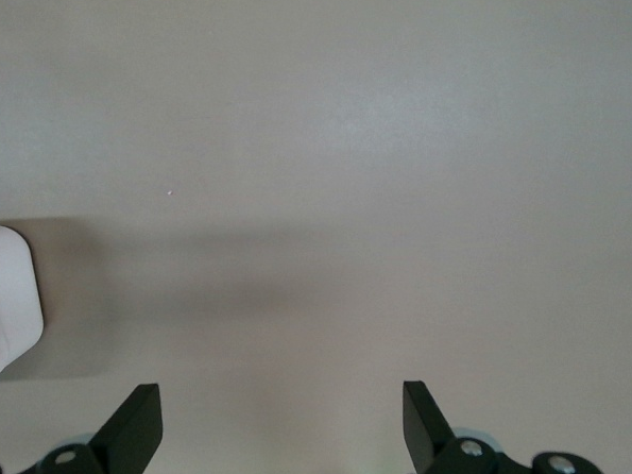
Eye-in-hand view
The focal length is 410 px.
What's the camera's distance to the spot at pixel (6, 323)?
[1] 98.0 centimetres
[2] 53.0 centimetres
2

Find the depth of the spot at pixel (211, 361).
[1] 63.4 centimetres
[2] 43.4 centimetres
1

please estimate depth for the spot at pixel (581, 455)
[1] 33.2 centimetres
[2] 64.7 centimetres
2

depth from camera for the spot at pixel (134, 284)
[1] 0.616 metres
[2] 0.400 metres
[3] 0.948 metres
1

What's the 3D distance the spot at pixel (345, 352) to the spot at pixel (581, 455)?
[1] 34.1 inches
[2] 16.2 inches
2

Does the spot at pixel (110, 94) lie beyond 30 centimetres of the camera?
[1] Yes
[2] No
1

